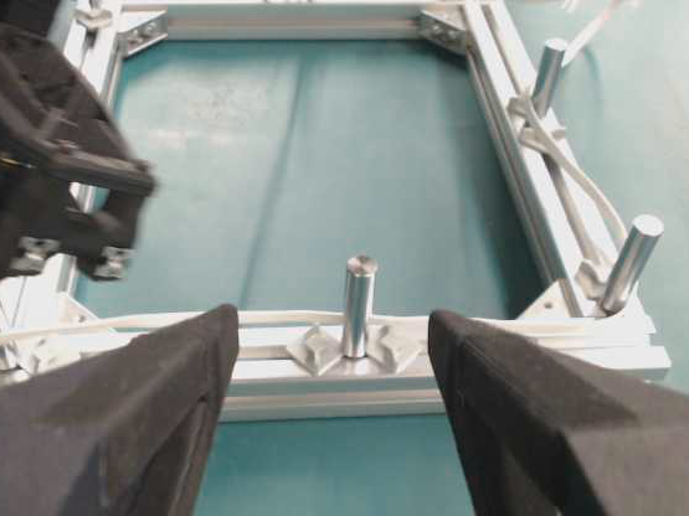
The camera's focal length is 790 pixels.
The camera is 294 millimeters above the tabletop.
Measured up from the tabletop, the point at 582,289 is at 28 millimeters.
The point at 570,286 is 25 millimeters above the tabletop.
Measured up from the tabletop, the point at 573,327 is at 31 millimeters.
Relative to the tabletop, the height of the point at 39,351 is 35 millimeters.
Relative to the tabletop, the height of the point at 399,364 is 32 millimeters.
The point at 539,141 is 29 millimeters above the tabletop.
